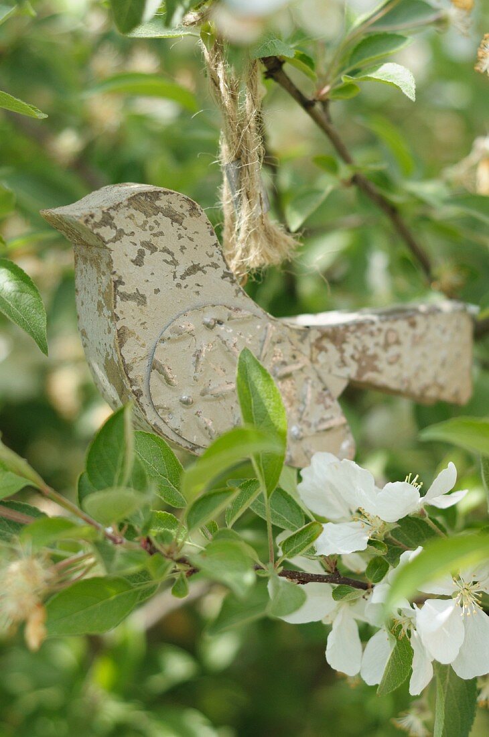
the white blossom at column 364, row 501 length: 3.8 centimeters
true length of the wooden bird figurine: 11.4 centimeters
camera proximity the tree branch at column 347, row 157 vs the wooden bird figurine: the wooden bird figurine
